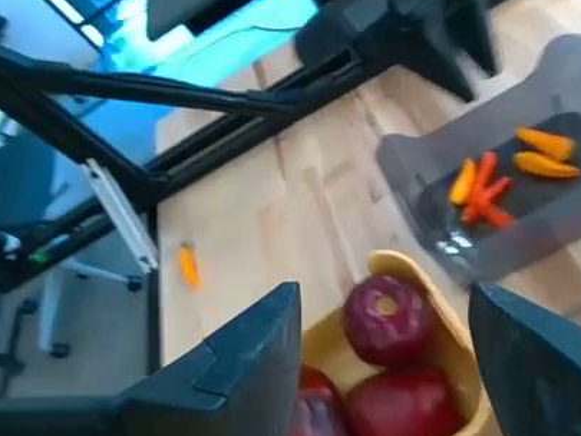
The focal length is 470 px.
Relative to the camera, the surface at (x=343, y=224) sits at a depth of 482mm.
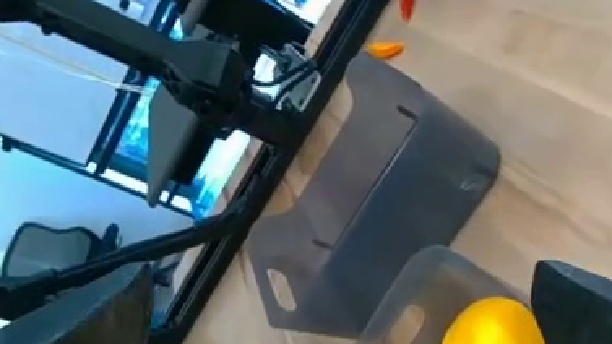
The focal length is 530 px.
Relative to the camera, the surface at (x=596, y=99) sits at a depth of 315mm.
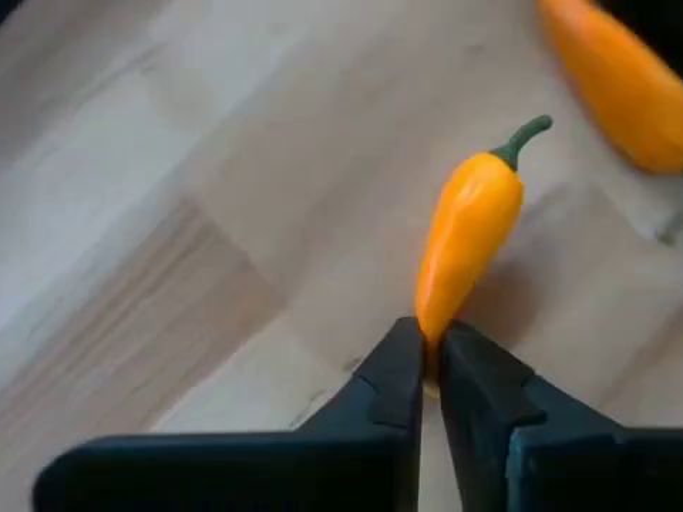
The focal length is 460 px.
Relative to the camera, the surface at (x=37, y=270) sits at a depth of 128mm.
